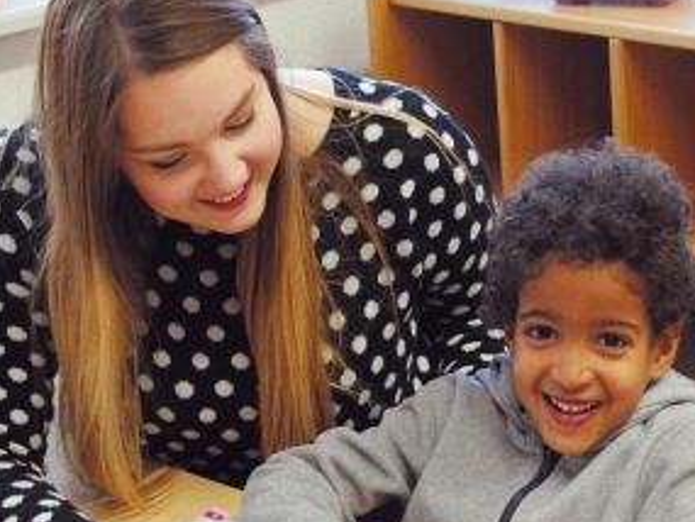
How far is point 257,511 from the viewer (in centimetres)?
159

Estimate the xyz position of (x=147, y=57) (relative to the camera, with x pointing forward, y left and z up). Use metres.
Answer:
(1.55, 0.15, 0.16)

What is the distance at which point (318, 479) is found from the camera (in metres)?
1.64

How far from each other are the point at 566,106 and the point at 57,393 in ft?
2.98

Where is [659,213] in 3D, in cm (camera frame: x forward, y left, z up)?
(155, -24, 4)

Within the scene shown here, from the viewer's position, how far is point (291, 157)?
5.48 ft

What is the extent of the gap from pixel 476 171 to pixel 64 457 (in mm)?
459

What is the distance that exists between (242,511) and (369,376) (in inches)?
9.8

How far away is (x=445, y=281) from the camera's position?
187 cm

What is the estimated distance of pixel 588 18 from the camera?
224 centimetres

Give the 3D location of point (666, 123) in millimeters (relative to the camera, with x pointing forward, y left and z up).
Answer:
(2297, -369, 159)

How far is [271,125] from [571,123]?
91 centimetres

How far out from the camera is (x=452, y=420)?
5.52 ft

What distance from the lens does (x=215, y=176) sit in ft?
5.12

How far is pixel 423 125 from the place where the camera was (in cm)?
181

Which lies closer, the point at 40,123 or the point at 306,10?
the point at 40,123

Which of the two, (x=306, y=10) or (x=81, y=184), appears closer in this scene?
(x=81, y=184)

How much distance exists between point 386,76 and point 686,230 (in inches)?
39.7

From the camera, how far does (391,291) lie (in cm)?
183

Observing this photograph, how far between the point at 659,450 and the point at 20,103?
1.11 metres
